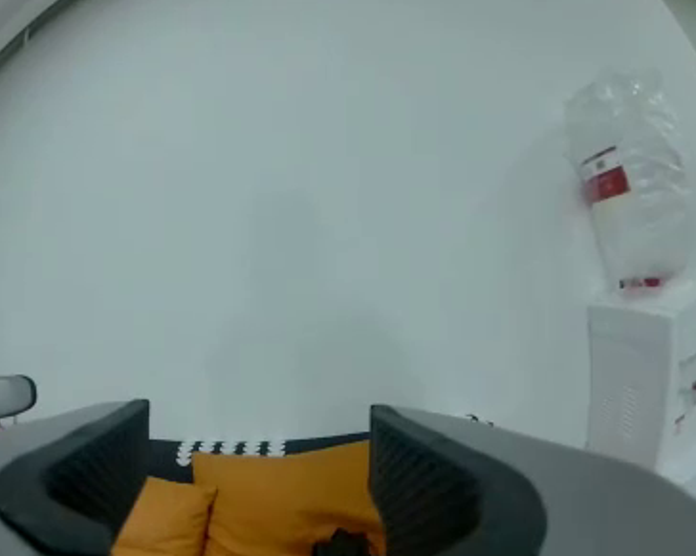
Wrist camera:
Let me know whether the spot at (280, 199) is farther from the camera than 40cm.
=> yes
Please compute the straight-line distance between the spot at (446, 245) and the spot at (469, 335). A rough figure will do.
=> approx. 22cm
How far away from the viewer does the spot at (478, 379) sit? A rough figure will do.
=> approx. 70cm
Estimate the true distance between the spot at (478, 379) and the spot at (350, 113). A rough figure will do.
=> approx. 73cm
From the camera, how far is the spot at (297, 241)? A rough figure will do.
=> approx. 69cm
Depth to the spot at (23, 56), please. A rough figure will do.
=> approx. 67cm
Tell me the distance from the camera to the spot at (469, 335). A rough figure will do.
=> approx. 70cm
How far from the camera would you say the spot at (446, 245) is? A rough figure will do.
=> approx. 70cm
